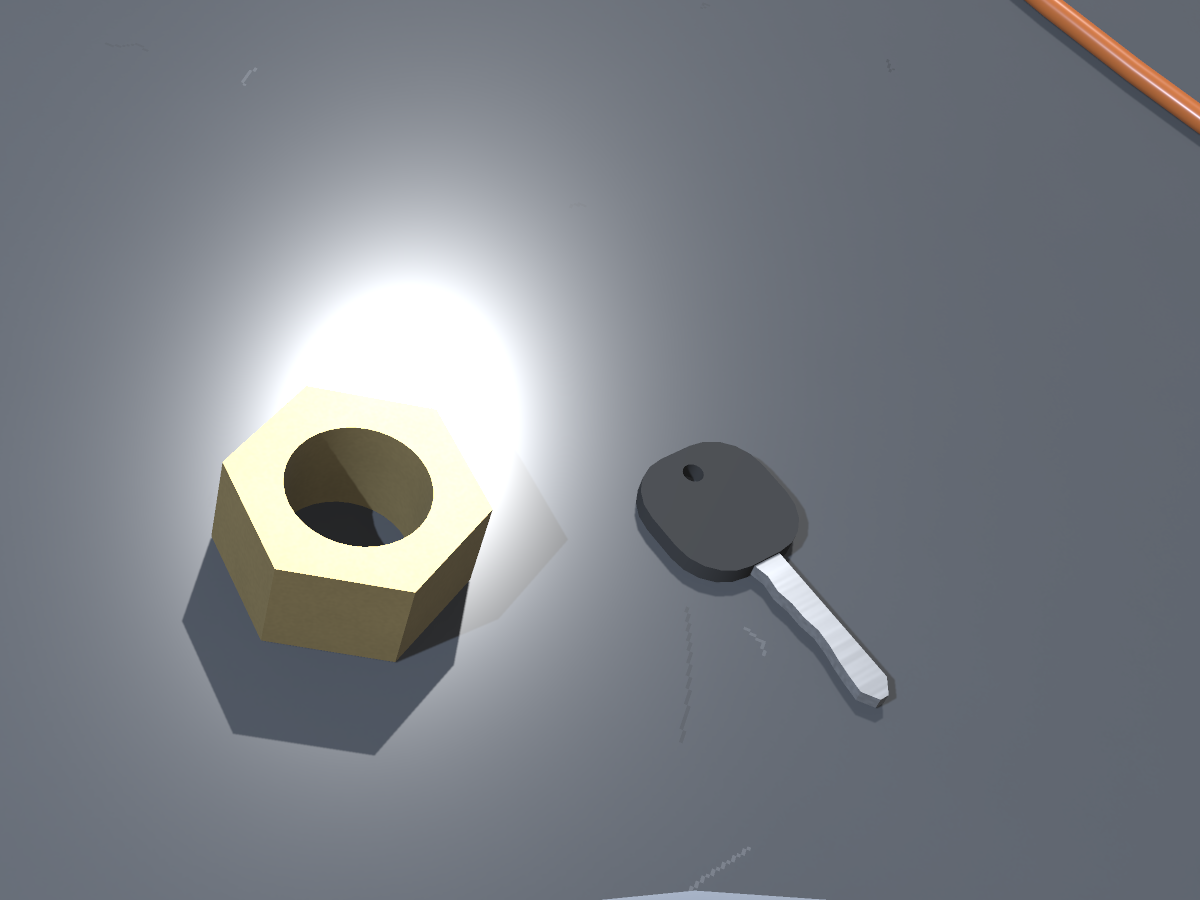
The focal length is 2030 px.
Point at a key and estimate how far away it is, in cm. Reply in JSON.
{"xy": [745, 542], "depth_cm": 36.4}
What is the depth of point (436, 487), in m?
0.33
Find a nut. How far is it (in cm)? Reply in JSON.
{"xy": [368, 472], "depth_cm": 34.6}
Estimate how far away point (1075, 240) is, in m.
0.45
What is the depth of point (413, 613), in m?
0.33
